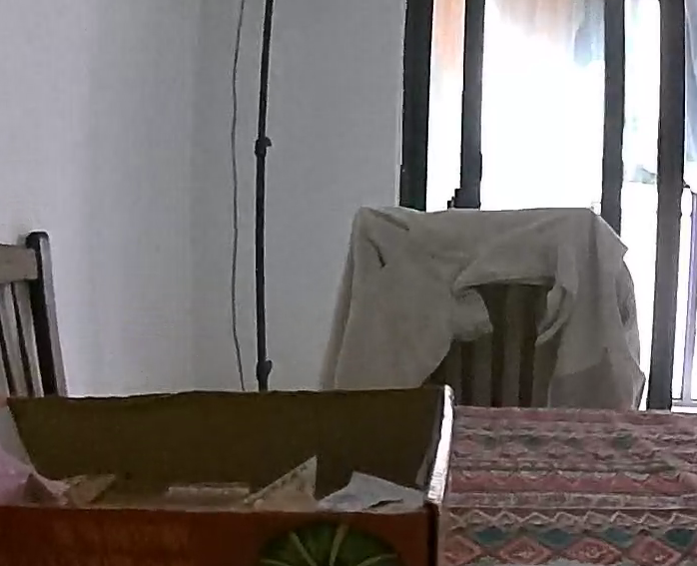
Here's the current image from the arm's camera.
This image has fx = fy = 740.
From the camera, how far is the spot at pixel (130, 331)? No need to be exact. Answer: 1.8 metres
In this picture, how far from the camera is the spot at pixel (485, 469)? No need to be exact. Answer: 0.5 metres
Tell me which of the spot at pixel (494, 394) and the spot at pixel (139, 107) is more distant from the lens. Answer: the spot at pixel (139, 107)
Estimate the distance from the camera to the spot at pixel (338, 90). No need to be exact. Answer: 2.1 metres
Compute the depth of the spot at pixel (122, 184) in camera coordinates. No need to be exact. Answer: 1.7 metres
